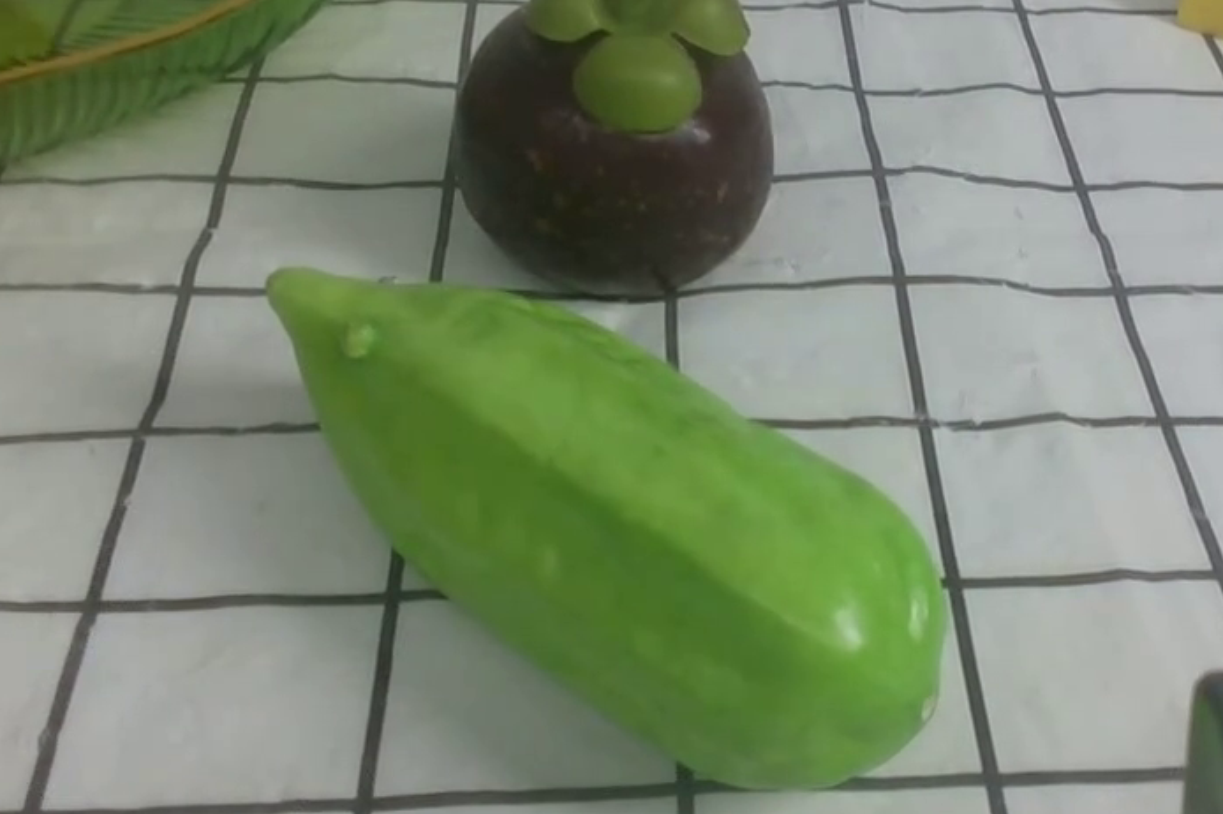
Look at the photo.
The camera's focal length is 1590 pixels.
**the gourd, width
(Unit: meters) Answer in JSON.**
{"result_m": 0.049}

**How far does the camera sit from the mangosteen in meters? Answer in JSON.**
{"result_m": 0.305}

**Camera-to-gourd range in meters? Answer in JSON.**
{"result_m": 0.226}

